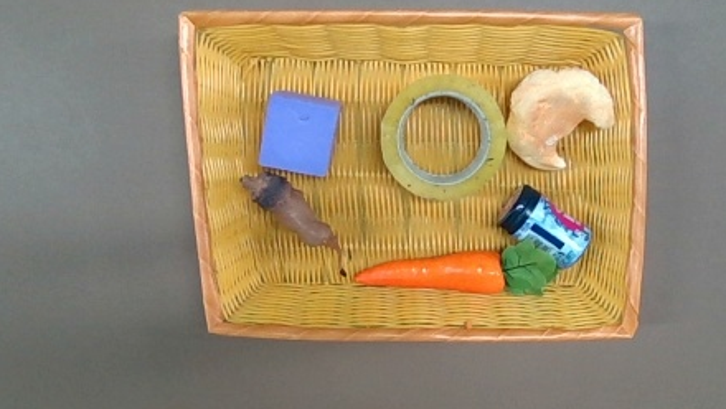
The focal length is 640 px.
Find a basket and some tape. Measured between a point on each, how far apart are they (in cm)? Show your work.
Basket: at (278, 287), depth ≈ 62.1 cm
Tape: at (424, 183), depth ≈ 57.3 cm
Offset across the image ≈ 17.3 cm
Depth offset = 62.1 - 57.3 = 4.8 cm
Distance = √(offset across the image² + depth offset²) = √(17.3² + 4.8²) = 18.0 cm
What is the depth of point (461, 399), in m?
0.654
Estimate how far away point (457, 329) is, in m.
0.586
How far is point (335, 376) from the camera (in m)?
0.650
